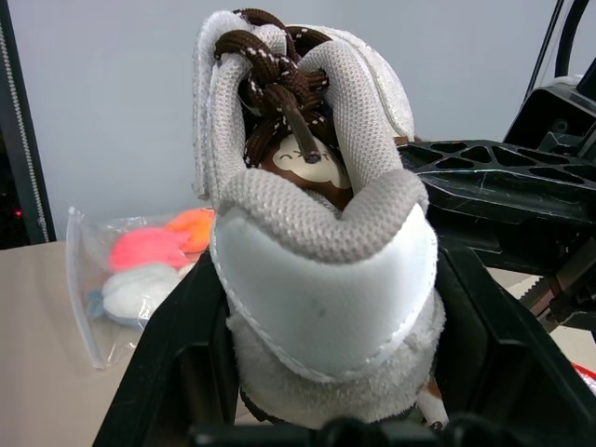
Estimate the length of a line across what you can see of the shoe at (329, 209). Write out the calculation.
Physical span ≈ 3.8 cm
Edges: (211, 233), (424, 191)
Apparent span = √((424 − 211)² + (233 − 191)²) = 217 px
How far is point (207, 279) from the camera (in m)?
0.071
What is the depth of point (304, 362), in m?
0.061
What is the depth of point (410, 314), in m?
0.060
